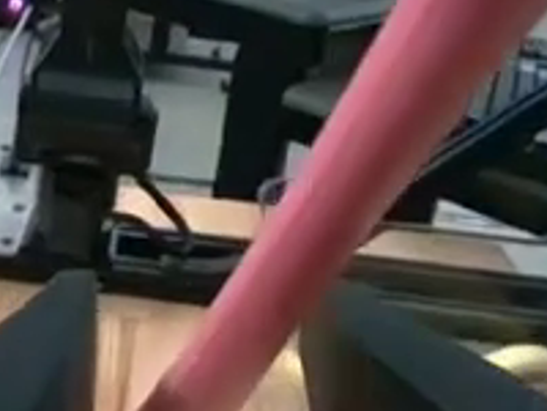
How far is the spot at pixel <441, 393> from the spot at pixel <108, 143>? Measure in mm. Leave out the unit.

491

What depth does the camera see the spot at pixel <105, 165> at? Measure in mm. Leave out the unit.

572

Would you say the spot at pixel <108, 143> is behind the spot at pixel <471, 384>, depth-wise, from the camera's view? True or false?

True.

